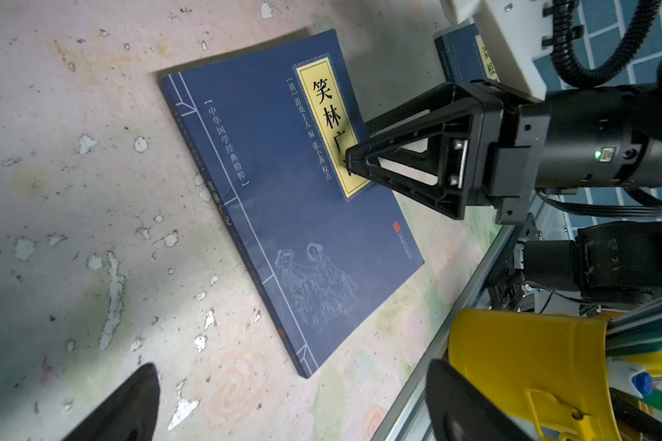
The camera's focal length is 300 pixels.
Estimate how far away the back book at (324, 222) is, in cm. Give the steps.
Real size ~ 18.4 cm
Endpoints: (245, 55), (368, 315)
Size in pixels = sqrt((368 - 245)**2 + (315 - 55)**2) = 288 px
Depth = focal length * real size / size in pixels = 300 * 18.4 / 288 = 19.2 cm
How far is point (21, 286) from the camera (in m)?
0.121
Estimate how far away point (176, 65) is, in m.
0.167
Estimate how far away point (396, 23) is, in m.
0.311
